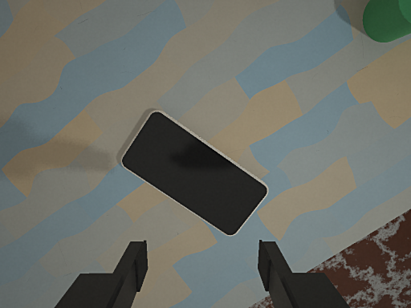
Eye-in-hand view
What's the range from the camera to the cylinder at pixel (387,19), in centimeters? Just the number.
17.8
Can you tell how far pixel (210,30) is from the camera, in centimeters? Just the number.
20.3
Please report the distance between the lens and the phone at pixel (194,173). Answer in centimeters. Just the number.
21.8
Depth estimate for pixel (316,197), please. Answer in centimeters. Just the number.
23.0
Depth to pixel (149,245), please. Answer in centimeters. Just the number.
24.0
